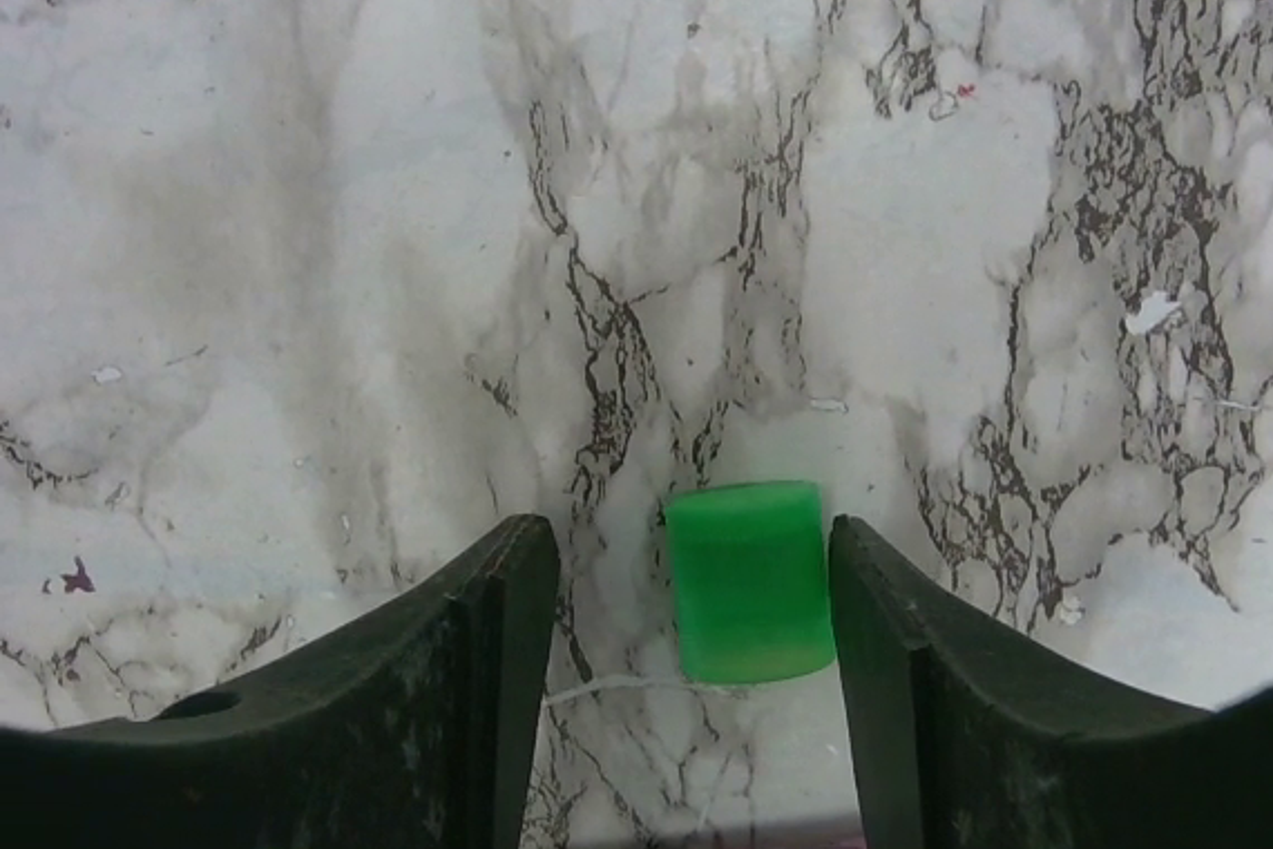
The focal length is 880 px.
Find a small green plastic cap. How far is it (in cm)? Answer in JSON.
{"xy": [747, 541], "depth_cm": 14.3}
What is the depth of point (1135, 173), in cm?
14.6
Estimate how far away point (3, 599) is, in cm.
15.6
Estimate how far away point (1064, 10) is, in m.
0.140
